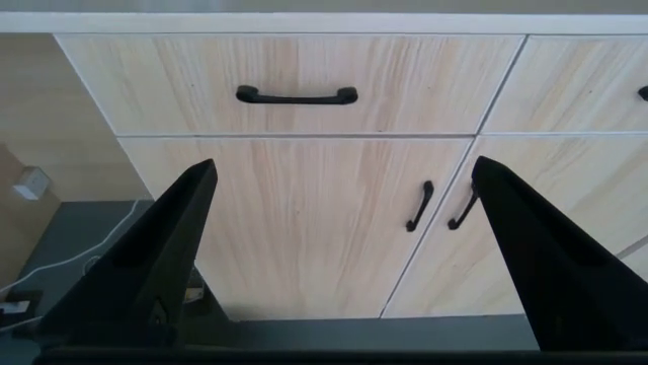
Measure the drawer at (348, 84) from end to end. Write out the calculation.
Physical span ≈ 46.5 cm
Edge pixels: (86, 84), (498, 84)
Span in pixels = 498 − 86 = 412 px
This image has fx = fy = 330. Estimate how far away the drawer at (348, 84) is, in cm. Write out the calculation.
Depth = focal length × physical span / span in pixels = 330 × 46.5 / 412 = 37.2 cm
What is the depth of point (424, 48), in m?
0.345
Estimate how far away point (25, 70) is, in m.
0.885
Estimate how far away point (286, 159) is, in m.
0.481
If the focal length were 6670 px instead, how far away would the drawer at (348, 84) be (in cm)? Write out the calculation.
Depth = focal length × physical span / span in pixels = 6670 × 46.5 / 412 = 752.8 cm
